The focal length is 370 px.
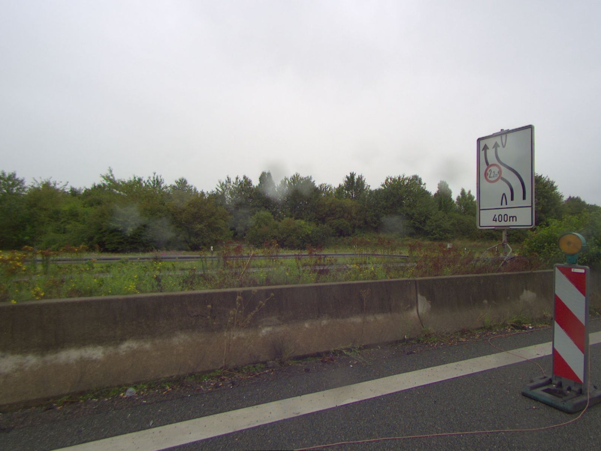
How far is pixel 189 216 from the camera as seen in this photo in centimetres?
3459

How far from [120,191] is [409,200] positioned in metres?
46.1

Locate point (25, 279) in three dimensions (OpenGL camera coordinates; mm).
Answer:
(-3177, -604, -4153)

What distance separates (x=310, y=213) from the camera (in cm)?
6191

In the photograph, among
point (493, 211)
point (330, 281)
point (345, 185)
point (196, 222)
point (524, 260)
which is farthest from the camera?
point (345, 185)

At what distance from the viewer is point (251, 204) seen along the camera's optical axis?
65.4m

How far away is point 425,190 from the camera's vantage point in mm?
67173

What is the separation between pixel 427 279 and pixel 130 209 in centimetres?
3141

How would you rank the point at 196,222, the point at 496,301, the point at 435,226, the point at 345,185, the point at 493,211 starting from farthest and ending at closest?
the point at 345,185 → the point at 435,226 → the point at 196,222 → the point at 493,211 → the point at 496,301

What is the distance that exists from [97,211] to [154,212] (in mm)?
4663

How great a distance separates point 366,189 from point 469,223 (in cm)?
5634

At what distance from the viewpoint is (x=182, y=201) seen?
115 ft

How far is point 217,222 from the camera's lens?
3593 centimetres

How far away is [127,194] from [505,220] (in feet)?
118

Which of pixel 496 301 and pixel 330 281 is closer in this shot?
pixel 330 281

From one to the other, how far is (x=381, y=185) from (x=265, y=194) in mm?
20573

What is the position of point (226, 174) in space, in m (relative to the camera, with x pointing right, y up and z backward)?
(-13.40, 8.79, -66.58)

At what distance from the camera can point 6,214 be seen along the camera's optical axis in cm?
3313

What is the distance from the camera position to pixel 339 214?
221 ft

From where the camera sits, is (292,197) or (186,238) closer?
(186,238)

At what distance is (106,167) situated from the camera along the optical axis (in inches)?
1406

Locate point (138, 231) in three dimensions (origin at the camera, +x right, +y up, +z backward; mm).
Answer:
(-14354, -533, -32135)

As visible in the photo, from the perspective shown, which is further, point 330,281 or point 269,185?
point 269,185
